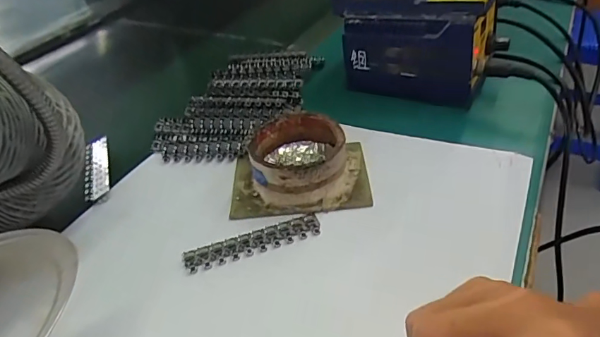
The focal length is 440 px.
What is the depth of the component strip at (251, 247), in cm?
35.1
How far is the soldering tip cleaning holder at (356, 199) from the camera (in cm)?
39.3
